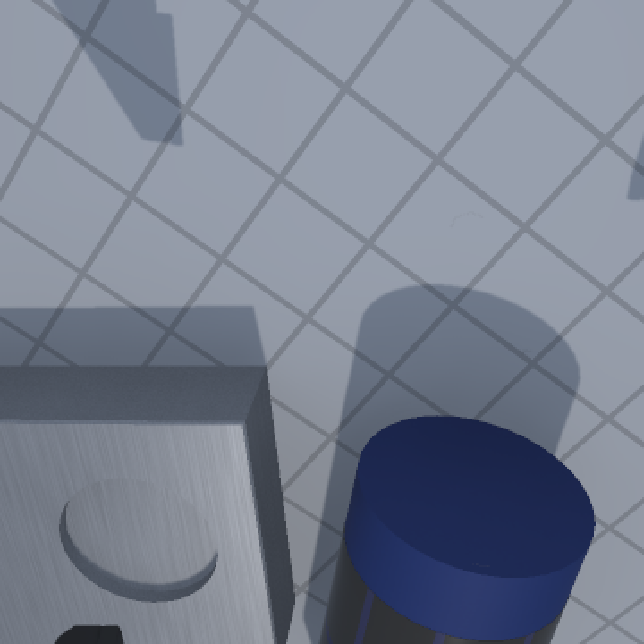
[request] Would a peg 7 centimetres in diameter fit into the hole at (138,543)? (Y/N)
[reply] N
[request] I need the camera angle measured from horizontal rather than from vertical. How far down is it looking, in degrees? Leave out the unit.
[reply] 62
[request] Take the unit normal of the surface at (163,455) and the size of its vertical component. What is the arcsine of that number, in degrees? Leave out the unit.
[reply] 90
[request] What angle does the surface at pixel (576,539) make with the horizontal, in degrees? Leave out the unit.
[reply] 90
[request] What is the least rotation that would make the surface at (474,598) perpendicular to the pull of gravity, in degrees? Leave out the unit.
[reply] 1
